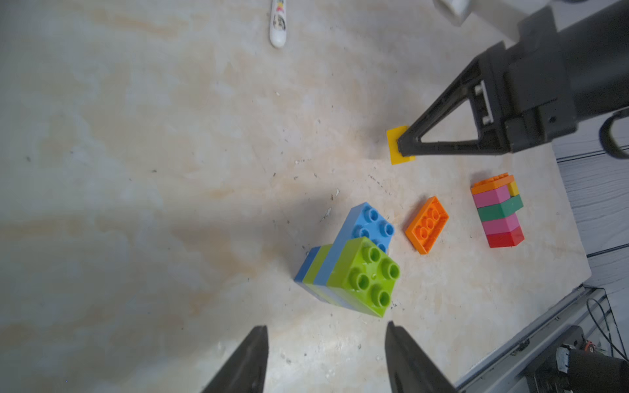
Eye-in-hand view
> Gripper aimed at the blue brick at [365, 224], within 2 cm? Yes or no?
No
> Gripper aimed at the orange oblong plastic brick at [427, 225], within 5 cm? Yes or no?
No
> How far in front of the end effector tip, along its axis, is the orange oblong plastic brick at [427, 225] (cm)? Digits only.
15.0
> How far to go forward till I'm level with the blue brick at [365, 224] (cm)? Digits only.
6.5
